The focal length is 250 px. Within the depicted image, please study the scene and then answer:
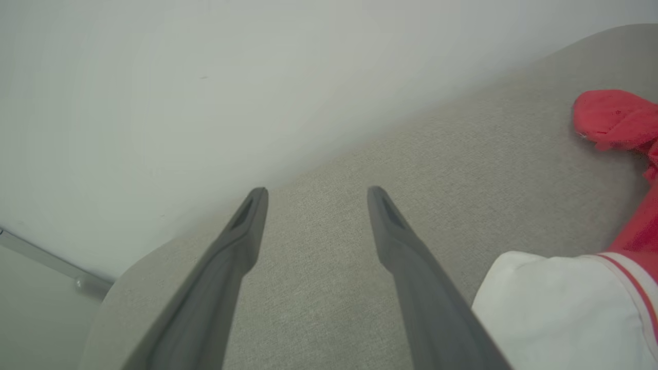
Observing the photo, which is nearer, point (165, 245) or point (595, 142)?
point (595, 142)

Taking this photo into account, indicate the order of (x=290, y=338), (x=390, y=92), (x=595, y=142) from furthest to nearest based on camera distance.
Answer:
(x=390, y=92) → (x=595, y=142) → (x=290, y=338)

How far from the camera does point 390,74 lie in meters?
0.544

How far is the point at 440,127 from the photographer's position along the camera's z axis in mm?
396

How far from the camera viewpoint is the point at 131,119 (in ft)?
1.498

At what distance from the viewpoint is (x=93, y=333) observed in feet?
1.093

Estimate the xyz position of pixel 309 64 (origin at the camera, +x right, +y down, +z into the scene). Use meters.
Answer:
(-0.037, -0.216, 0.487)

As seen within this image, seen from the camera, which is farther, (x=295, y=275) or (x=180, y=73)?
(x=180, y=73)

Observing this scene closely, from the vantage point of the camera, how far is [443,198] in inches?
11.48

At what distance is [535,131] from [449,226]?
0.617ft

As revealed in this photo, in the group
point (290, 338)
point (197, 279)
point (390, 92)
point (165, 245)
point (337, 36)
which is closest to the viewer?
point (197, 279)

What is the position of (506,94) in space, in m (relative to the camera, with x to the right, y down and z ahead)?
(0.287, -0.131, 0.400)

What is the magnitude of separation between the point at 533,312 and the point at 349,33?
48.8 cm

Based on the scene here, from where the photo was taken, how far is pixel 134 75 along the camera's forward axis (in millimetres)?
418

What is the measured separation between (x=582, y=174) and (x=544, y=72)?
0.832 ft

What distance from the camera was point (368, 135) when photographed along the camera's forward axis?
2.031ft

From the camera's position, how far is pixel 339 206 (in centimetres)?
33.9

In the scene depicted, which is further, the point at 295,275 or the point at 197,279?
the point at 295,275

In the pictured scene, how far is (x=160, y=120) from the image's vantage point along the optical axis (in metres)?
0.472

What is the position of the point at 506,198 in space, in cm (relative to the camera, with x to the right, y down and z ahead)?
(19.0, 2.4, 26.6)

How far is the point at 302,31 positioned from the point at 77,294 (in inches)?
32.56

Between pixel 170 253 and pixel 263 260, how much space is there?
19.3 cm

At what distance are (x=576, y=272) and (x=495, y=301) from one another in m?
0.059
